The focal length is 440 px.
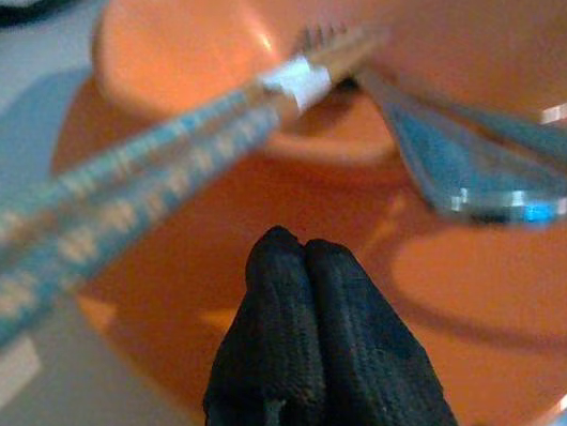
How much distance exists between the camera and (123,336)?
0.111 meters

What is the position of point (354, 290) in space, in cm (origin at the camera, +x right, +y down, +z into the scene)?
(1.2, 1.3, 7.1)

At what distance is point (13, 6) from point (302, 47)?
22.3 centimetres

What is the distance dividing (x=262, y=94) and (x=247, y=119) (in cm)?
1.4

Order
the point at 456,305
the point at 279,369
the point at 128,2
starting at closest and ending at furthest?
the point at 279,369 < the point at 456,305 < the point at 128,2

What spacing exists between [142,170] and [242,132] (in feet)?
0.068

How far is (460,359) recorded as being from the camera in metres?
0.106

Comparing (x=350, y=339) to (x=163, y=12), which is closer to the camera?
(x=350, y=339)

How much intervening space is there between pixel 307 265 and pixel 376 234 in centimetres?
6.2

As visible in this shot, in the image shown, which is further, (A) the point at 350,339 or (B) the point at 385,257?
(B) the point at 385,257

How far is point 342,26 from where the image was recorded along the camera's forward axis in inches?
7.75

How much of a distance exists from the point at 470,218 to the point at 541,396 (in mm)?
48

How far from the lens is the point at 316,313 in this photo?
0.068m

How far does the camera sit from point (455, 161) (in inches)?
3.31

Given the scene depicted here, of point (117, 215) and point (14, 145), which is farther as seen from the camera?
point (14, 145)

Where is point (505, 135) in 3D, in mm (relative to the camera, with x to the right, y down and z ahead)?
(47, -16, 93)

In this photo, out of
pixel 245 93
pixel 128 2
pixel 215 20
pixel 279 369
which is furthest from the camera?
pixel 215 20

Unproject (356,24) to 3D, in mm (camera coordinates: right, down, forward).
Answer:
(33, -85, 197)

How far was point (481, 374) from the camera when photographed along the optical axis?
10.0cm

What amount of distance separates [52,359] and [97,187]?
0.085 metres

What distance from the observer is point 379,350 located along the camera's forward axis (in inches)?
2.41

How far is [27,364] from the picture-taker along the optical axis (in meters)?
0.123

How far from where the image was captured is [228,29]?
17.9cm
